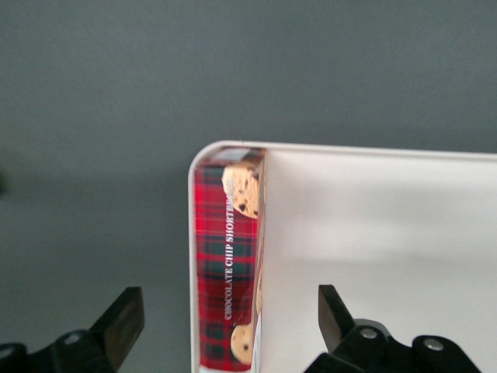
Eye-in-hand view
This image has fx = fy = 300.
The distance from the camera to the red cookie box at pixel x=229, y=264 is 17 centimetres.
